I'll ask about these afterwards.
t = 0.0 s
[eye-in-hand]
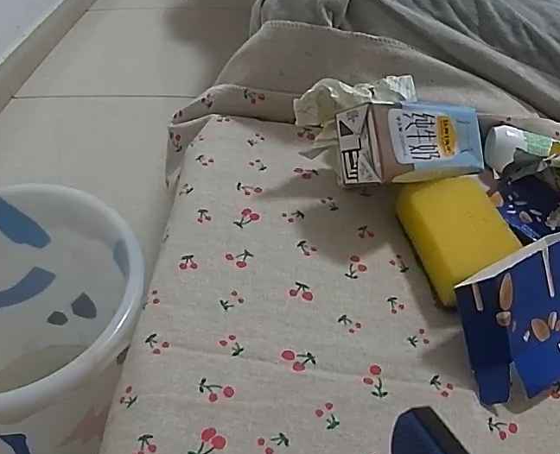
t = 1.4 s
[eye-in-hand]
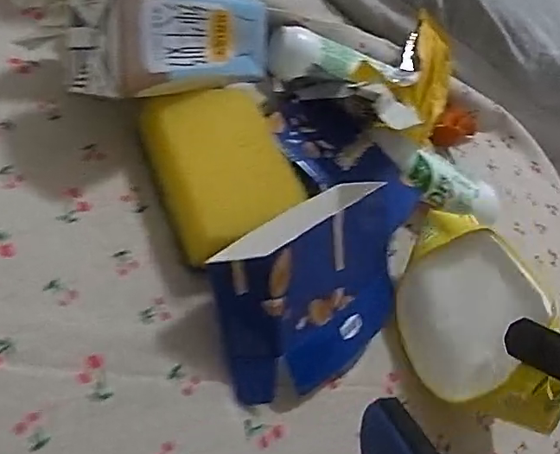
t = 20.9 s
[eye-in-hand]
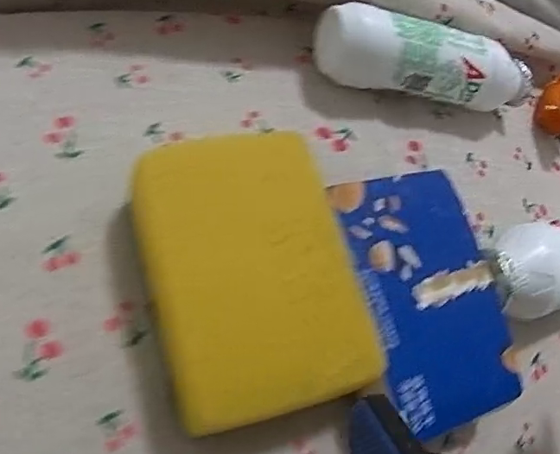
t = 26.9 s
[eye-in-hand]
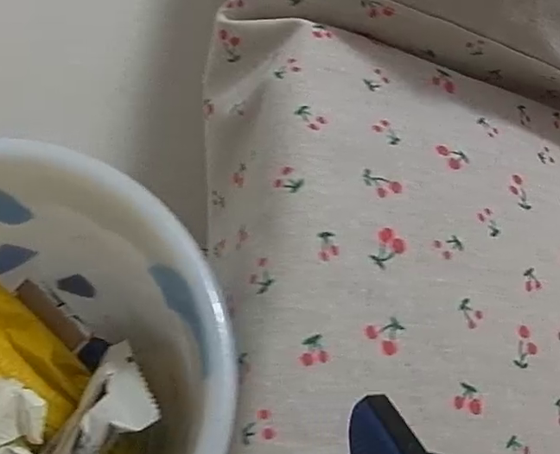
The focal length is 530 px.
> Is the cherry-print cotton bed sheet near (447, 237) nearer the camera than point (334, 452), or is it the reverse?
point (334, 452)
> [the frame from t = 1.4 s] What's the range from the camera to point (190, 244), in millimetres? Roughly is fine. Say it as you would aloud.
two hundred twenty millimetres
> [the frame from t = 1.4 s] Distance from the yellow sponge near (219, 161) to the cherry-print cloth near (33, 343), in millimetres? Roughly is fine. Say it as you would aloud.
one hundred eleven millimetres
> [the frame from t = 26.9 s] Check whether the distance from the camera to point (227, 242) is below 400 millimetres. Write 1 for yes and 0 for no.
1
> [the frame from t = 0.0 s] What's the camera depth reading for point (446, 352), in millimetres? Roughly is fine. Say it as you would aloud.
two hundred seventy-five millimetres
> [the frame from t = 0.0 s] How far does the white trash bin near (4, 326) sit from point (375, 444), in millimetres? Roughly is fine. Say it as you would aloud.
three hundred thirty millimetres
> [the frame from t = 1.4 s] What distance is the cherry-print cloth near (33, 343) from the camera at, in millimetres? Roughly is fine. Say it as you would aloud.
one hundred seventy-nine millimetres
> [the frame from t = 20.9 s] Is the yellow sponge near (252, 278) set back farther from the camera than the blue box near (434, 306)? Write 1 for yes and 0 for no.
0
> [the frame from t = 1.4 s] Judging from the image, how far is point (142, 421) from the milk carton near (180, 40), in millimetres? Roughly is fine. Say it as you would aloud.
one hundred sixty-three millimetres
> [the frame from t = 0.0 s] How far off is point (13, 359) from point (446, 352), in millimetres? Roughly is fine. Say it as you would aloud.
three hundred sixty-six millimetres
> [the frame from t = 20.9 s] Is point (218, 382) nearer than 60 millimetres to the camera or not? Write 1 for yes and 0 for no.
0
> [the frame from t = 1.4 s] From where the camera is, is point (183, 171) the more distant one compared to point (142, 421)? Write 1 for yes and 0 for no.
1
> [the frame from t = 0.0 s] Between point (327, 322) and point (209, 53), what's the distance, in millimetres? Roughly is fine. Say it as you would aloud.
one thousand seventy-four millimetres
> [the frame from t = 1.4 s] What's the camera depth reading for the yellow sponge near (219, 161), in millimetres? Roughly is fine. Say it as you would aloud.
two hundred thirty-three millimetres
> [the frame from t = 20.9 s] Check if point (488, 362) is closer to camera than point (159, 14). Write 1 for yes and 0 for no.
1
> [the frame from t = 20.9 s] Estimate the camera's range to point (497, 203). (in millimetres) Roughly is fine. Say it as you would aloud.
two hundred forty millimetres
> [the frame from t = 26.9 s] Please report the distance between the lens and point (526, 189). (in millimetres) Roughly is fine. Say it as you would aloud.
two hundred forty-six millimetres
